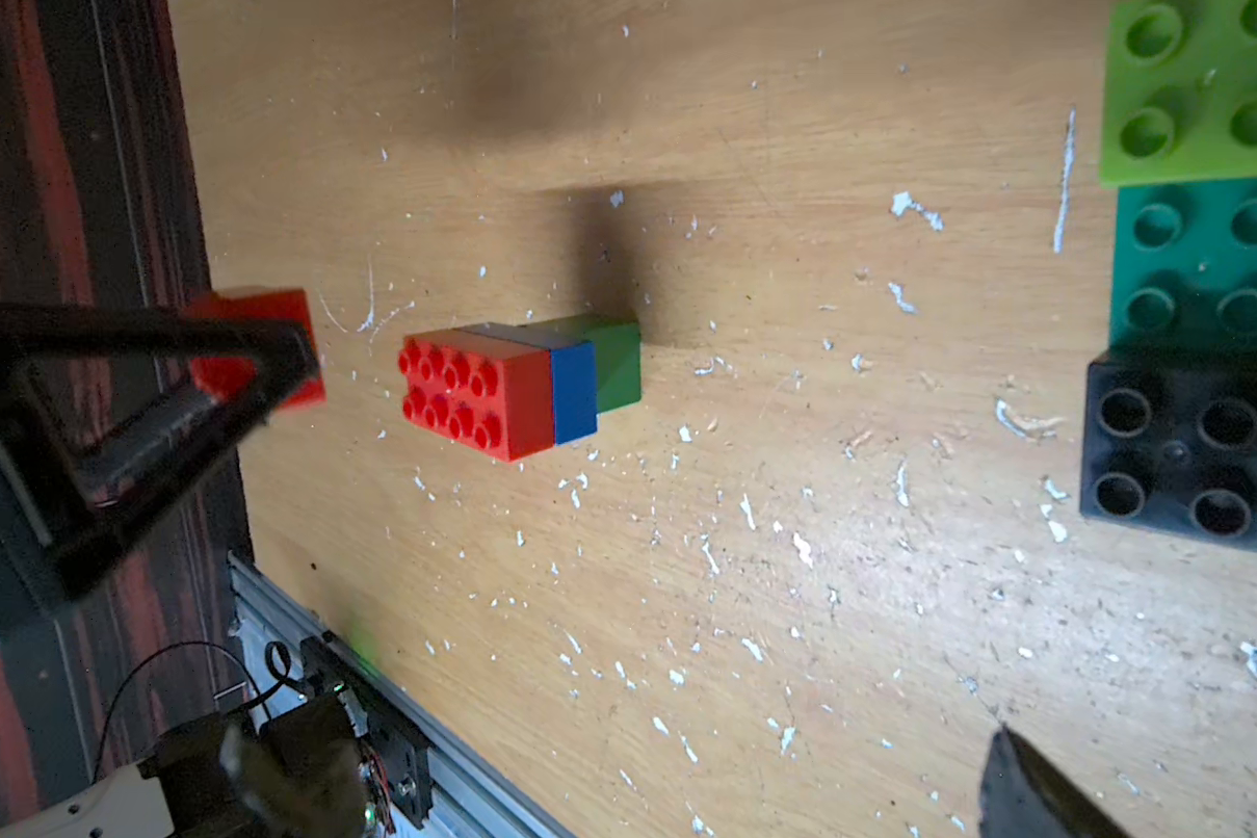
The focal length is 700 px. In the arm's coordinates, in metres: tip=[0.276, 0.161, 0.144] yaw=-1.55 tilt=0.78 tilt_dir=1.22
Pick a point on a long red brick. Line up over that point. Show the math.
Long red brick: at (270, 307)
Spot straight below the gripper: (994, 498)
Gap right in the image ≈ -0.168 m
Gap up in the image ≈ 0.046 m
Image right, in the arm's axes = (cos(yaw), sin(yaw)) = (cos(-1.55), sin(-1.55)) = (0.021, -1.000)
Image up, in the arm's axes = (-sin(yaw), cos(yaw)) = (1.000, 0.021)
Move = gap right · image right + gap up · image up = -0.168 · (0.021, -1.000) + 0.046 · (1.000, 0.021) = (0.042, 0.169) m
Goal = tip + move = (0.276, 0.161) + (0.042, 0.169) = (0.318, 0.330) m
Length of the move = √(0.042² + 0.169²) = 0.174 m
Lined up already (within 0.02 m)? 0.174 ≥ 0.02, so no
